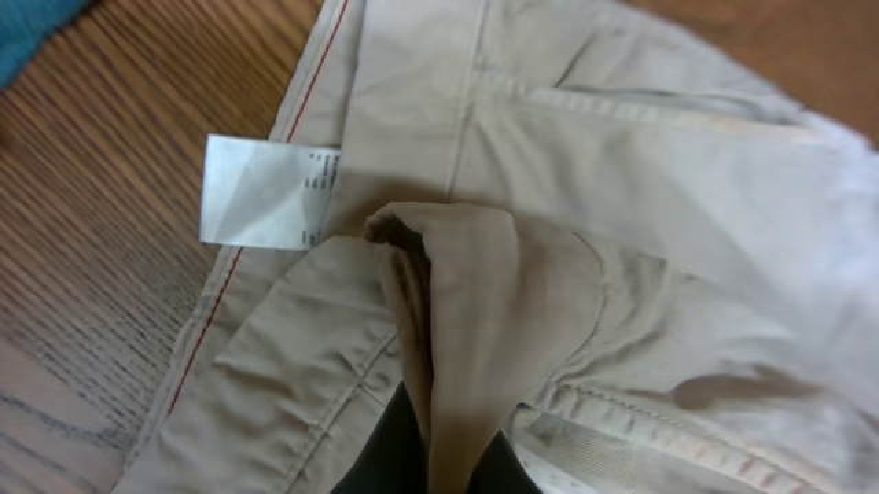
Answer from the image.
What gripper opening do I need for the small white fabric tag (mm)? 40
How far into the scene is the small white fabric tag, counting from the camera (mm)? 153
